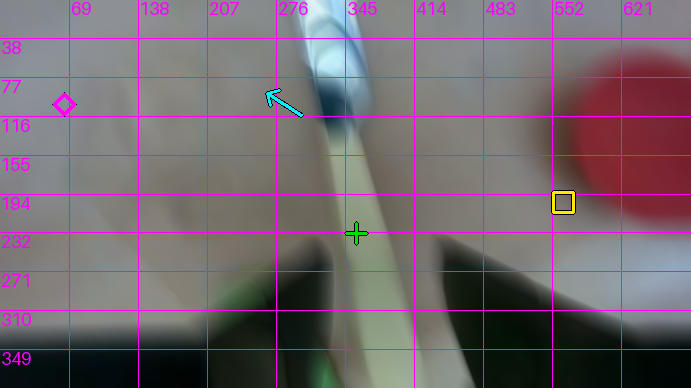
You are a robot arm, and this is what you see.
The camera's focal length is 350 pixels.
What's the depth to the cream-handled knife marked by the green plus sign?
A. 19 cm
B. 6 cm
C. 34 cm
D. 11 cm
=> D. 11 cm
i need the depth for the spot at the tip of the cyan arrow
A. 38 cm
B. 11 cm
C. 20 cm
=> B. 11 cm
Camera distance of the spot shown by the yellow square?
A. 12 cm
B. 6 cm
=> A. 12 cm
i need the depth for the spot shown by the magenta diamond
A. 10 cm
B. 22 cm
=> A. 10 cm
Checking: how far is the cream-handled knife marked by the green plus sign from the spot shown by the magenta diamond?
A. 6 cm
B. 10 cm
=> B. 10 cm
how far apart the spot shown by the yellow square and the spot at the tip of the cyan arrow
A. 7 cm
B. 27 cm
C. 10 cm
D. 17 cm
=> C. 10 cm
